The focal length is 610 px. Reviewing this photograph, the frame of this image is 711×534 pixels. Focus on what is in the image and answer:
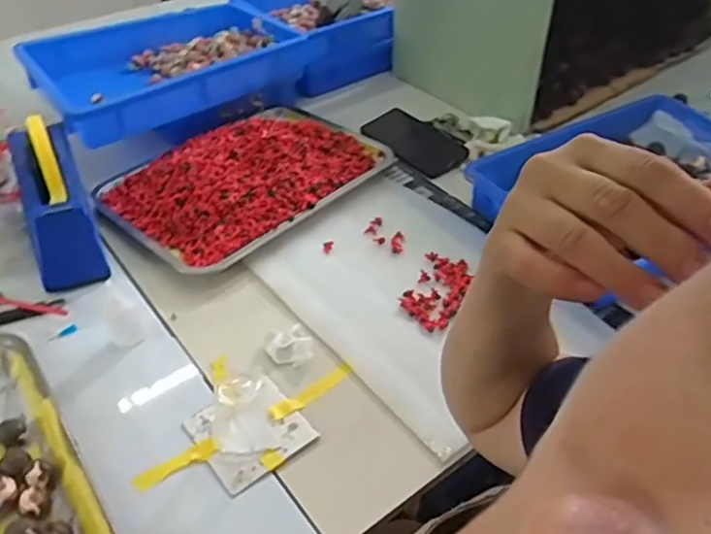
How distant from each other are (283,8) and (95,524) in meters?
0.96

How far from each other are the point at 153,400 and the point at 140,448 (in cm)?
4.7

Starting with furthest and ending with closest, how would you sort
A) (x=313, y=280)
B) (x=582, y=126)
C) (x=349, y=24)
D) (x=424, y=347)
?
(x=349, y=24) → (x=582, y=126) → (x=313, y=280) → (x=424, y=347)

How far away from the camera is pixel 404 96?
1053 mm

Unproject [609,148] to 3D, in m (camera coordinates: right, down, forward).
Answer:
(0.110, -0.051, 0.265)

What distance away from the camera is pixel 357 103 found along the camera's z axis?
1.06 meters

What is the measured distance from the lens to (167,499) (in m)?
0.51

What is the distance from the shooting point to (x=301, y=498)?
50.8 cm

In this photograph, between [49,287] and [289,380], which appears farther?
[49,287]

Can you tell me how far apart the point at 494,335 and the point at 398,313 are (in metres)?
0.26

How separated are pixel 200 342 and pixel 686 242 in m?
0.51

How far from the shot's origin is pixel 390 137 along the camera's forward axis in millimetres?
942

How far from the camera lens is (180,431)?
55.3cm

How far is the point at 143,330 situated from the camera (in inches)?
25.20

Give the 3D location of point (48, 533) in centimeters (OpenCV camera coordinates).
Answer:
(-23.3, 20.2, 46.5)

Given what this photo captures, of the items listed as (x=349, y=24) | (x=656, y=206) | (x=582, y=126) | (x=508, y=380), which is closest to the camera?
(x=656, y=206)

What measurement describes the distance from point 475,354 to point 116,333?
1.298 ft

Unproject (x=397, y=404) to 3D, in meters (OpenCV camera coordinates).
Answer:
(0.039, 0.130, 0.581)

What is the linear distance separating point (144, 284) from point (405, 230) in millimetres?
319

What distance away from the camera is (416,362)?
610 millimetres

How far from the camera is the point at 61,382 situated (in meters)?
0.59

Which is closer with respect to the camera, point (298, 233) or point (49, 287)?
point (49, 287)

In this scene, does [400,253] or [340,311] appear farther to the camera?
[400,253]
